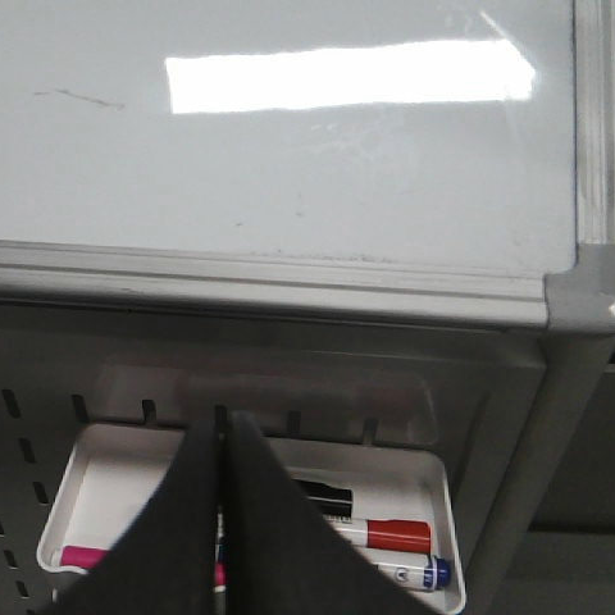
[request] In the tool frame, what is the left/right and up/down move toward the red-capped marker at pixel (x=379, y=533)?
[reply] Shift 8.0 centimetres right and 15.4 centimetres down.
[request] Checking: how far is the blue-capped marker at pixel (x=411, y=569) from my camera right now?
[reply] It's about 30.6 centimetres away.
[request] Move the jaws to point at the white tray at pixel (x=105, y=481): how far each way?
[reply] Move the gripper 6.3 centimetres left and 14.8 centimetres down.
[request] How far do I need to slide sideways to line up with the blue-capped marker at pixel (x=411, y=569)?
[reply] That's 9.2 centimetres right.
[request] After a 40 centimetres push forward along its pointing axis, is the end effector still shy of the white tray?
[reply] no
